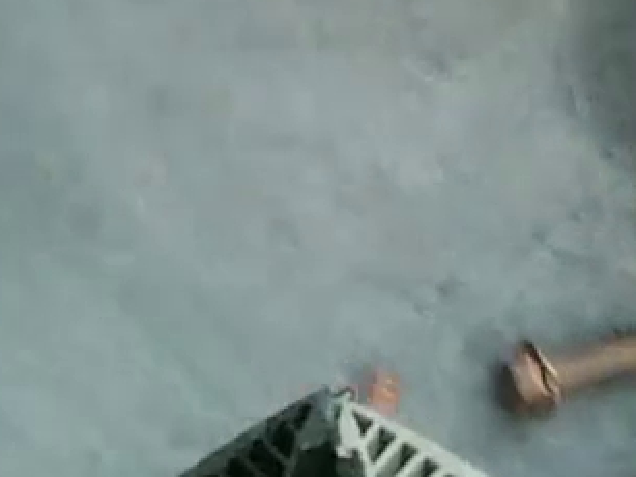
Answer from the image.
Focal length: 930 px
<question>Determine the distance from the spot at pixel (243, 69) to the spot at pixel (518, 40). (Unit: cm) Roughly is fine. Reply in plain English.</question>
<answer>Just about 9 cm.</answer>
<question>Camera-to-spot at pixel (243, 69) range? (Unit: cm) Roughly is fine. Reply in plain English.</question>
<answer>27 cm from the camera.</answer>
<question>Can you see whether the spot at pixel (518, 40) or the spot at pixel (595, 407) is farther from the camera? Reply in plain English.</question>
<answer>The more distant is the spot at pixel (518, 40).</answer>
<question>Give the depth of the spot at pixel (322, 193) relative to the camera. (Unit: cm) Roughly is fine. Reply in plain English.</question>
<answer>Estimated at 26 cm.</answer>
